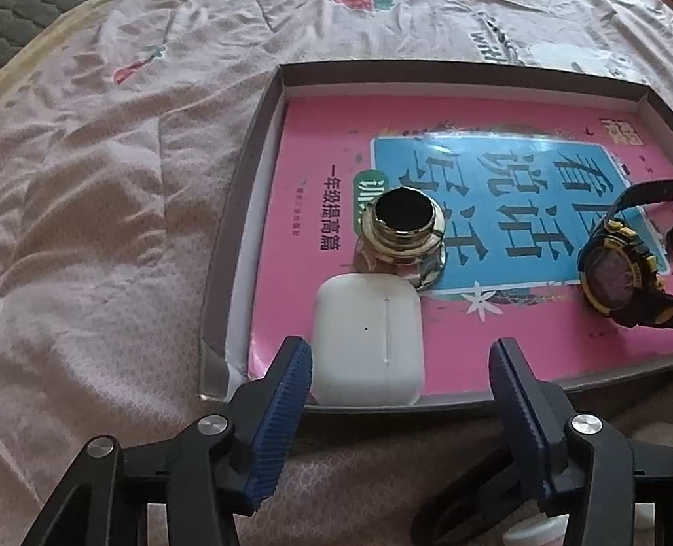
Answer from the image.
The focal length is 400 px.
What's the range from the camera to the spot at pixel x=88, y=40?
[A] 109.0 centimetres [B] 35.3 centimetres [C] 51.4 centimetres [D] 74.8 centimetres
[B]
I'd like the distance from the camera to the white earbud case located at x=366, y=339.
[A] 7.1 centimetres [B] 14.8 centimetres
[B]
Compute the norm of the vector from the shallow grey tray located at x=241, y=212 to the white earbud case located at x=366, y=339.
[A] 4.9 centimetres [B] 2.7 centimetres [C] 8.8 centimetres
[C]
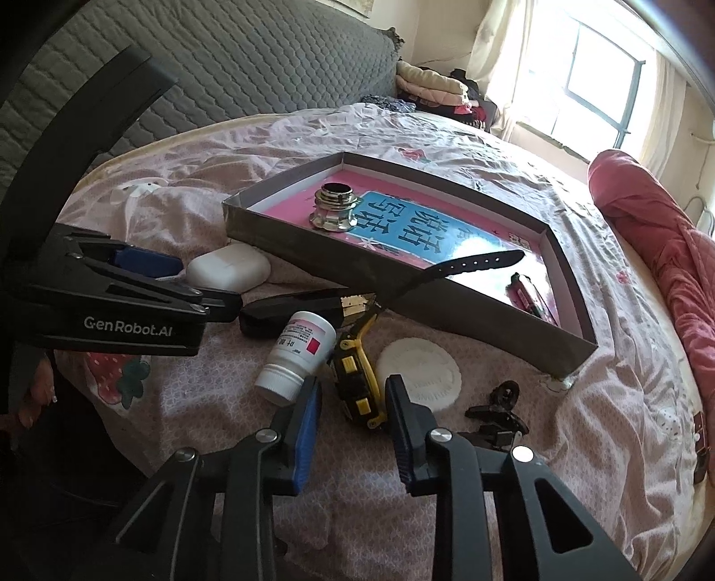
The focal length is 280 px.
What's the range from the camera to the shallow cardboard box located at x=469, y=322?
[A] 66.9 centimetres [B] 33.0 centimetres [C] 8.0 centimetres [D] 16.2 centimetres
[D]
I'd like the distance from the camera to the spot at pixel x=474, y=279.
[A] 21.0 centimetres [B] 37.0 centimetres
[A]
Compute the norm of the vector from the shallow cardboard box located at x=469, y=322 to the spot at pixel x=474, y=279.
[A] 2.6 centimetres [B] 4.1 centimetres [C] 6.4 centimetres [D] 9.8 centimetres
[C]
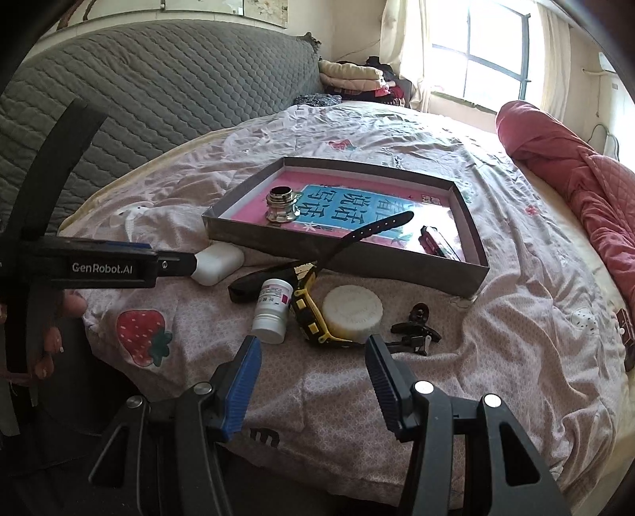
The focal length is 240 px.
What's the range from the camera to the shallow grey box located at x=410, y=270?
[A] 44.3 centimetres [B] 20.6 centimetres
[B]
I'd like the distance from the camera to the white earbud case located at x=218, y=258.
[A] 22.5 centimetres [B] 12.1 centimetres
[A]
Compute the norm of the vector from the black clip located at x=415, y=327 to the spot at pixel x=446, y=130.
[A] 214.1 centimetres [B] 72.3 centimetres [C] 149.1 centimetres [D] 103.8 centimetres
[D]
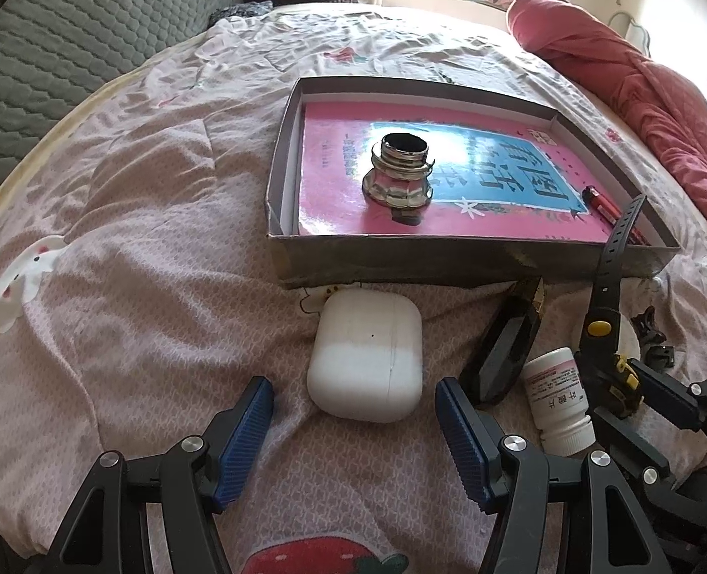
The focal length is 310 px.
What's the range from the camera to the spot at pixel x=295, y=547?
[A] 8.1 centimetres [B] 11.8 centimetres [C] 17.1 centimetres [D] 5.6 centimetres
[A]
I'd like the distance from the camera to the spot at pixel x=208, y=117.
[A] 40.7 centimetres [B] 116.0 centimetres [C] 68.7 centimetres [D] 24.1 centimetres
[D]
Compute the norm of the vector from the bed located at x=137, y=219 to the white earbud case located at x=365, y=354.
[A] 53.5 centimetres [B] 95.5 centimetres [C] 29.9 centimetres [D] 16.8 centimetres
[D]
